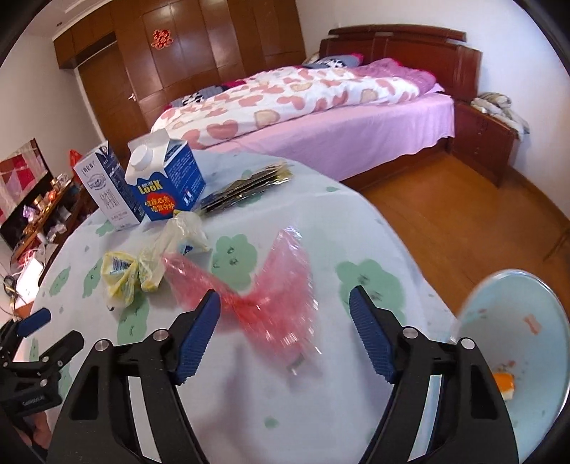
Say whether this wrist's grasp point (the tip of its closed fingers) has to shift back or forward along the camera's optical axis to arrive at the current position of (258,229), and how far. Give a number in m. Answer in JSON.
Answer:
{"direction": "forward", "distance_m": 0.081}

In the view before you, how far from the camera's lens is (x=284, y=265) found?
144 millimetres

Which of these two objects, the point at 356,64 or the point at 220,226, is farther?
the point at 356,64

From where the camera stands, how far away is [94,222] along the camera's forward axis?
31.4 centimetres

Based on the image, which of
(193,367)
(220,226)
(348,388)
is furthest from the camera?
(220,226)

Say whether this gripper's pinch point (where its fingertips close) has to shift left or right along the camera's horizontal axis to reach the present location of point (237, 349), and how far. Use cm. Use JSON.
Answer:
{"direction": "left", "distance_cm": 3.2}

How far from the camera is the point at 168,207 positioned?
258mm

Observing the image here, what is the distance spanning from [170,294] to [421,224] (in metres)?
1.111

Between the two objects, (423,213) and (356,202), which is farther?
(423,213)

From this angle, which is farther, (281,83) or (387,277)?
(281,83)

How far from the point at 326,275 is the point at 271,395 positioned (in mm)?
93

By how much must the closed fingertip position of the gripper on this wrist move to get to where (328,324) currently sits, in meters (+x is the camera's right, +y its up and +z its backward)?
(0.029, -0.022, -0.005)

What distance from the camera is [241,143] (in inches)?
30.82

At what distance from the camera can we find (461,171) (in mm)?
1162

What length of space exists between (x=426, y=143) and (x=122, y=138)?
13.357 feet

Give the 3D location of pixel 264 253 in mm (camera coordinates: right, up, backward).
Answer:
(-15, -16, -189)

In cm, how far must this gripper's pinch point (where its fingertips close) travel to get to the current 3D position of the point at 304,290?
2.1

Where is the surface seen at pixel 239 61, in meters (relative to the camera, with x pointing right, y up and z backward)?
(-0.616, 2.535, -2.451)

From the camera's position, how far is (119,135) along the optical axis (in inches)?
104.39

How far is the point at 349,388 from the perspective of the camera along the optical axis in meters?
0.102

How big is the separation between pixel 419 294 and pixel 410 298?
0.012 meters

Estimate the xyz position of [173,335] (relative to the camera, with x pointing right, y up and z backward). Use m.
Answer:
(-0.044, -0.041, -0.075)

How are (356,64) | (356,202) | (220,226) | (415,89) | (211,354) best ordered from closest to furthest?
1. (211,354)
2. (356,202)
3. (220,226)
4. (415,89)
5. (356,64)

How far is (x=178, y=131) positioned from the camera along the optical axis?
76.4 centimetres

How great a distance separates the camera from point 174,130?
78.0cm

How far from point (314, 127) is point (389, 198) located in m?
0.582

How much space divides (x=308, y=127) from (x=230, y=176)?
2.204 ft
